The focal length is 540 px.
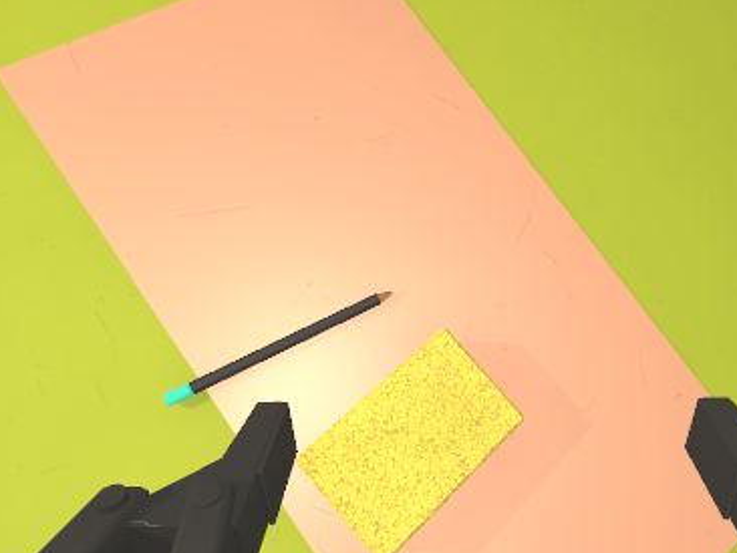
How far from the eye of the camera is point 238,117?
34.1 cm

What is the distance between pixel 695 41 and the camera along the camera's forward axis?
15.67 inches

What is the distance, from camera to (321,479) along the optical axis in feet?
0.83

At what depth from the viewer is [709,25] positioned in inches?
15.92

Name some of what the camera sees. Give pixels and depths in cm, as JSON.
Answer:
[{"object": "sponge", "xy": [409, 443], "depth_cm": 26.0}, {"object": "pencil", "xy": [274, 348], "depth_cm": 29.6}]

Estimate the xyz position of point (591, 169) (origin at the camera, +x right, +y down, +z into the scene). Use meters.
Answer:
(0.156, -0.074, 0.355)

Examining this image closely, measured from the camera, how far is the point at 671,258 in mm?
341

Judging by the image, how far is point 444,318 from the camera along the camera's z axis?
0.32m

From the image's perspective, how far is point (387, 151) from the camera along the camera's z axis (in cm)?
34.3

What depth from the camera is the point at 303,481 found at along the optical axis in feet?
0.93
